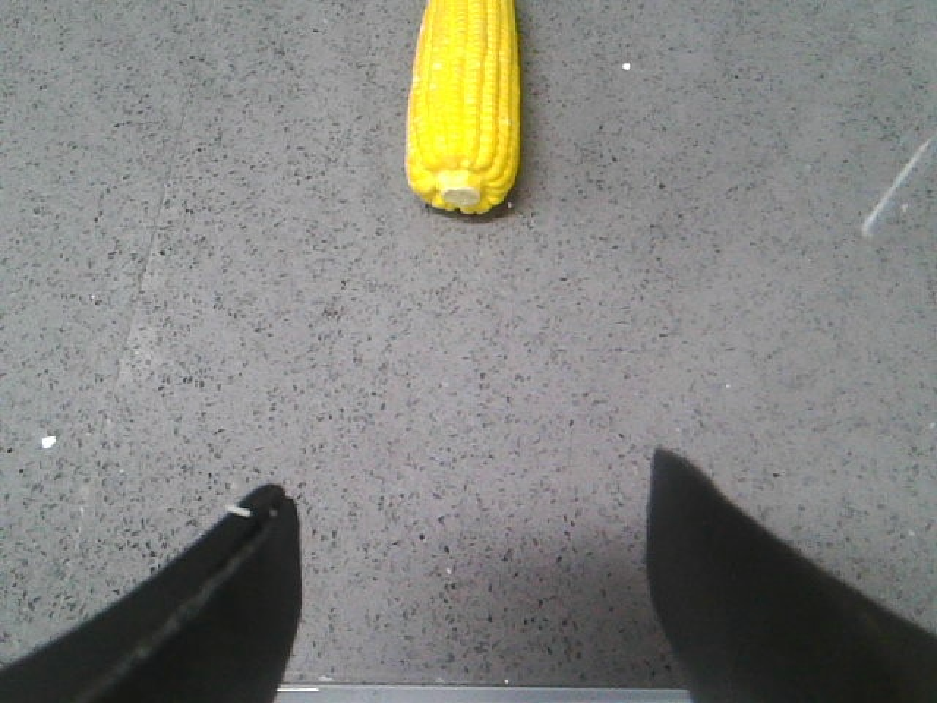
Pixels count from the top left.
**With depth held fixed, what translation aligns the gripper with the corn at x=463, y=120? [cm]**
left by 0.5 / up by 4.8

**Distance the end effector must still advance to come level with the corn at x=463, y=120? [cm] Digits only.**
22.5

